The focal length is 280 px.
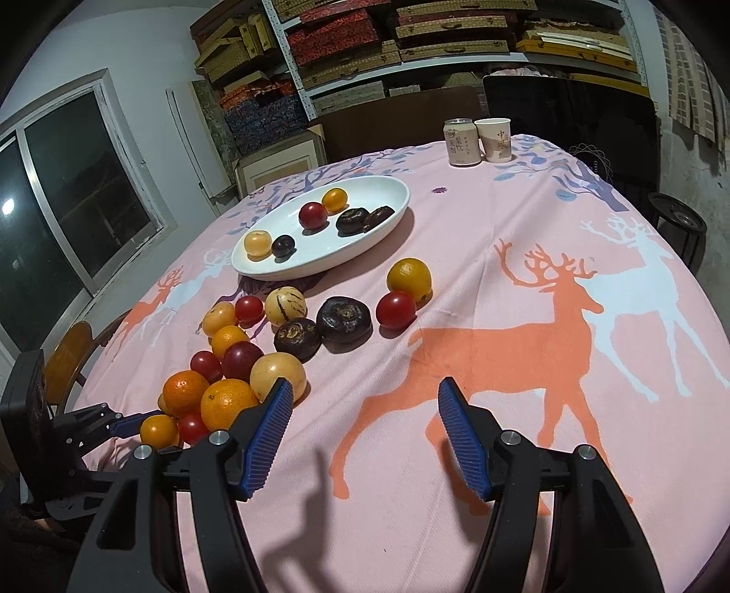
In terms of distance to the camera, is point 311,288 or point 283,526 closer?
point 283,526

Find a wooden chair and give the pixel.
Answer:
(69, 356)

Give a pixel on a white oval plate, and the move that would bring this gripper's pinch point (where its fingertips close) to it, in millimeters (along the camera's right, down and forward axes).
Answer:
[323,241], offset (-56, -125, 222)

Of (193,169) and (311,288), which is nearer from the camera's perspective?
(311,288)

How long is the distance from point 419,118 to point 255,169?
982 mm

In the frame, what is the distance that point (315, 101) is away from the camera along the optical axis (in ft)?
3.928

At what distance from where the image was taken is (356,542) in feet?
0.361

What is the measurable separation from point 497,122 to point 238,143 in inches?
67.78

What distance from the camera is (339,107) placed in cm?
120.9

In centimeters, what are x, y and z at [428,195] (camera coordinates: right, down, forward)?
(9.3, -17.5, 39.3)

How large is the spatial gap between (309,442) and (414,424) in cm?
6.6

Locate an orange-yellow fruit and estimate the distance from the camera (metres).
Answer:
[159,430], 0.166 metres

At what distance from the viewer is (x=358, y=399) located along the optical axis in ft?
0.551

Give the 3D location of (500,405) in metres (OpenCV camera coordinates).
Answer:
(0.080, 0.056, 0.148)

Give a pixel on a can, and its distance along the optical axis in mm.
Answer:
(462, 142), 424 mm

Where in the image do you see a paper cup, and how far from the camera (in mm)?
(495,139), 407 mm

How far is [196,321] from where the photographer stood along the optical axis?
323 mm

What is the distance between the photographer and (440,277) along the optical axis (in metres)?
0.244

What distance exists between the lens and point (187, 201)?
50.51 inches

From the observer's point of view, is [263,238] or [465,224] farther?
[263,238]

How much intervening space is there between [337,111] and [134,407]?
1499mm

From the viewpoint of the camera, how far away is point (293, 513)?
0.129 meters
